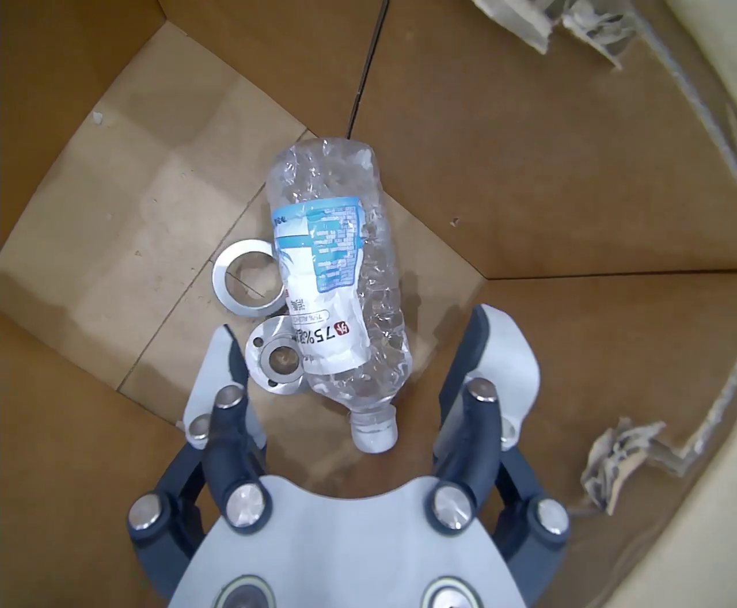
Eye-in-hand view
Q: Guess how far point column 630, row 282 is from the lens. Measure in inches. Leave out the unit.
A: 4.7
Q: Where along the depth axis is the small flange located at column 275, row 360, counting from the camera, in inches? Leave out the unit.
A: 7.6
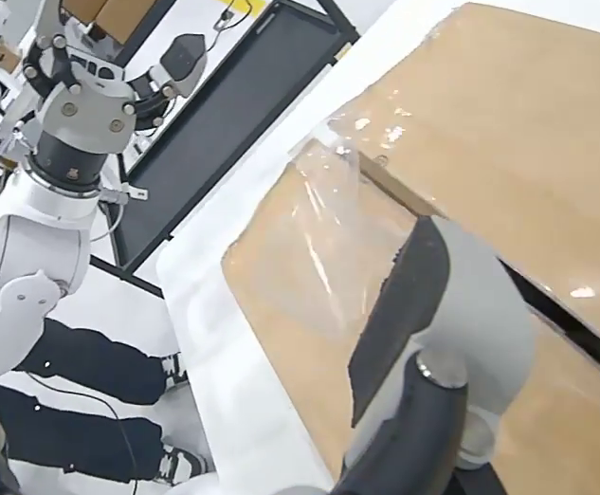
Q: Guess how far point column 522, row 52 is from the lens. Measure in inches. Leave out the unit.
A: 10.8
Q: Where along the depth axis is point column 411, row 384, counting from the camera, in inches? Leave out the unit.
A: 3.1
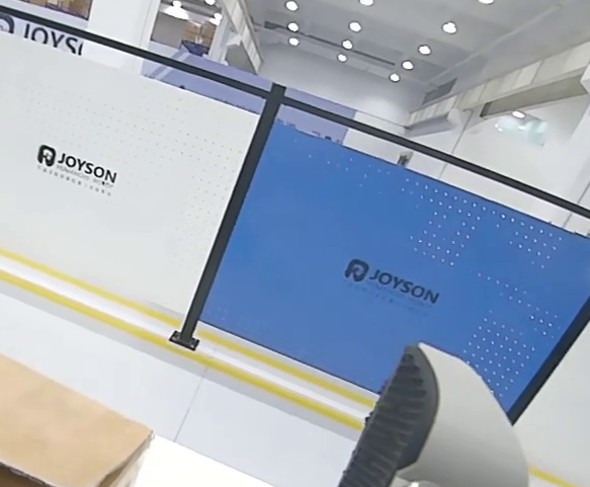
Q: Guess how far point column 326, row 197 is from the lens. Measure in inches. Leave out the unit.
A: 87.1
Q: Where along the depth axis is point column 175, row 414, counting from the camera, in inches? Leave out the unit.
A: 64.5
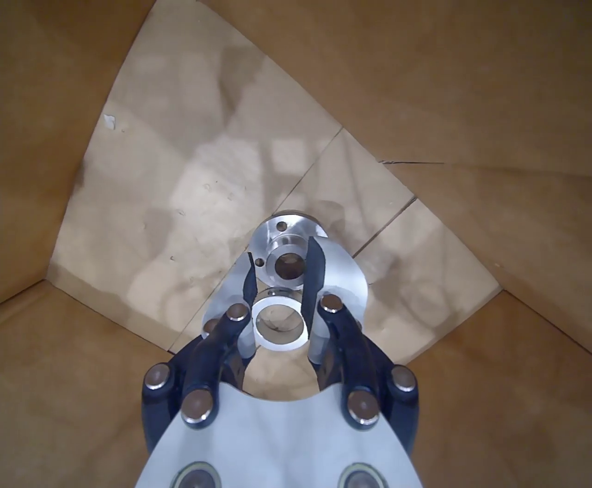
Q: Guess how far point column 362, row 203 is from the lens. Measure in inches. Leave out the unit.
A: 5.7
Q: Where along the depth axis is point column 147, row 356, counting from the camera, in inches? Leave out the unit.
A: 7.3
